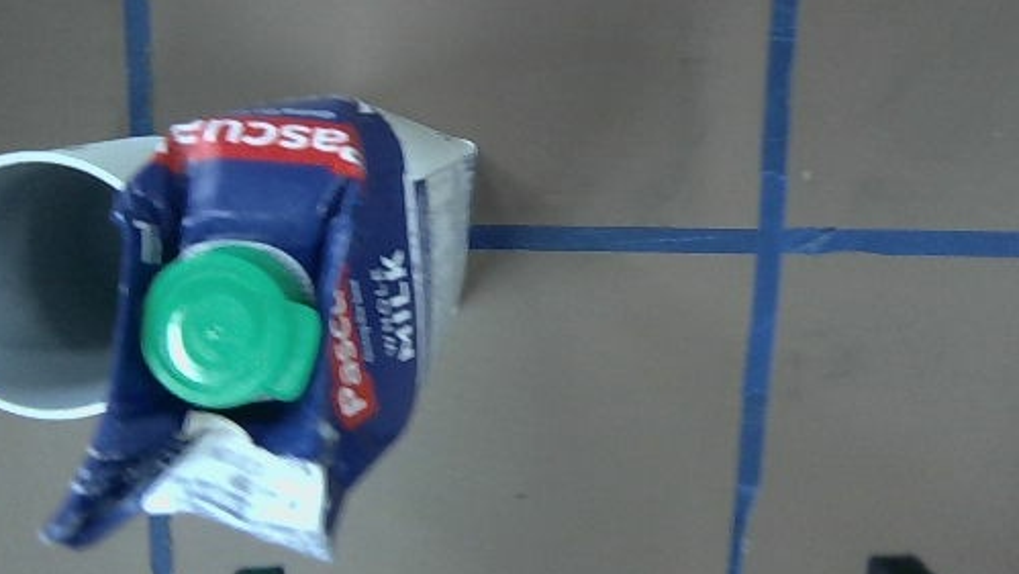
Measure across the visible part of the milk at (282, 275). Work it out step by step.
True size ≈ 9.3 cm
Opposite edges: (228, 524), (321, 99)
Size in the image = sqrt((321 - 228)^2 + (524 - 99)^2) = 435 px
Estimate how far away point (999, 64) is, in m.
0.35
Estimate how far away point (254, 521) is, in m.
0.18
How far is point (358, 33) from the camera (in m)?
0.36
